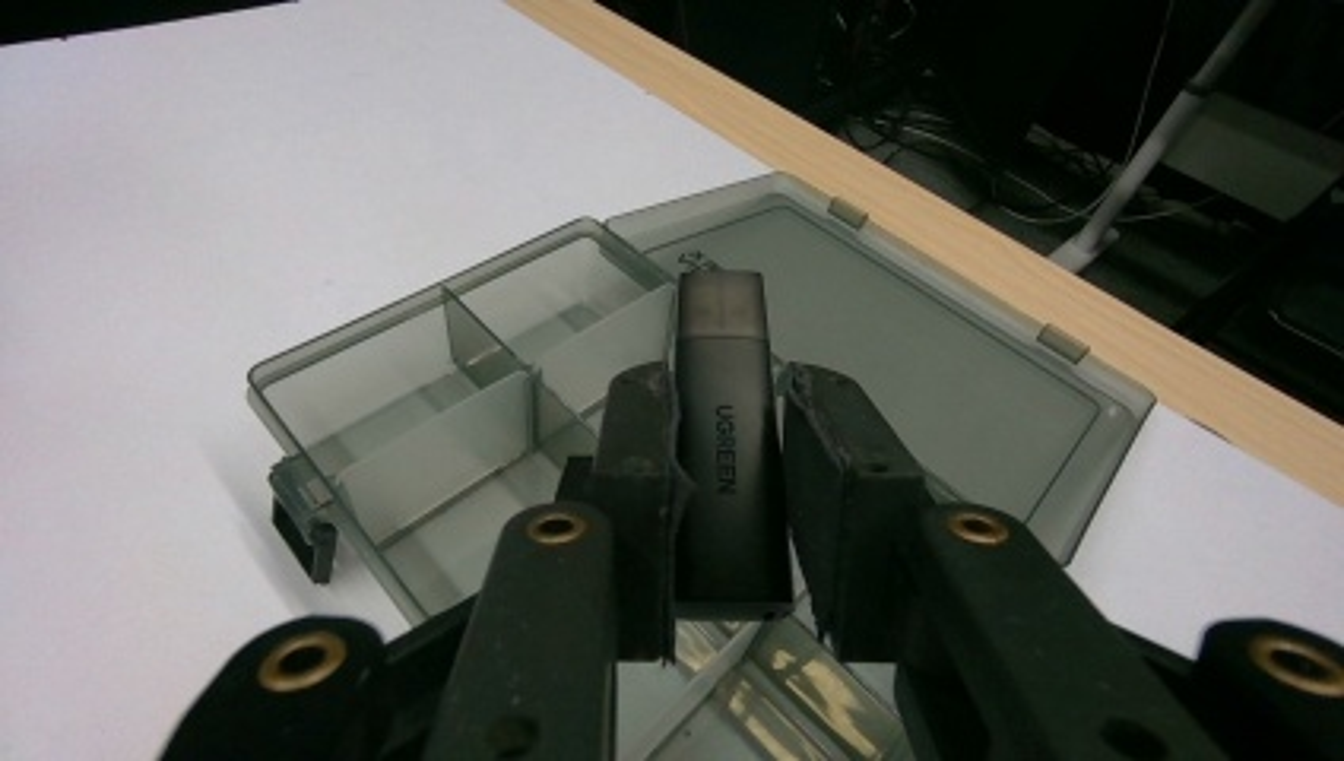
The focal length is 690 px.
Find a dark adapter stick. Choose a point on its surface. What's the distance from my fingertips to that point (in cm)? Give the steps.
Where the fingertips would meet: pixel (725, 419), depth: about 11.2 cm
Dark adapter stick: pixel (733, 578), depth: about 8.5 cm
Forward = object depth - fingertip depth = 8.5 - 11.2 = -2.7 cm
Right of the fingertips: about -0.1 cm
Down from the fingertips: about 1.8 cm
Distance = sqrt(forward^2 + right^2 + down^2) = sqrt((-2.7)^2 + (-0.1)^2 + 1.8^2) = 3.2 cm
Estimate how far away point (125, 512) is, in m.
0.205
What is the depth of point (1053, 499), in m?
0.235
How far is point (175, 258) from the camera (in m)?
0.277
